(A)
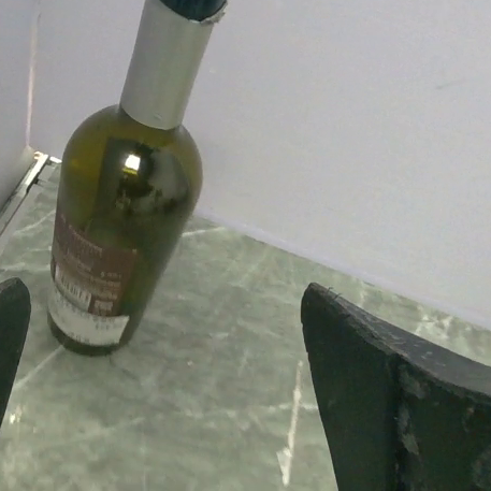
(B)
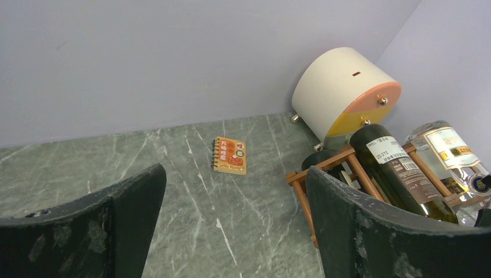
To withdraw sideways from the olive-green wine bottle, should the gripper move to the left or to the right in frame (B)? left
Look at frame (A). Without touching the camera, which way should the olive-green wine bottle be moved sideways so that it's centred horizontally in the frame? right
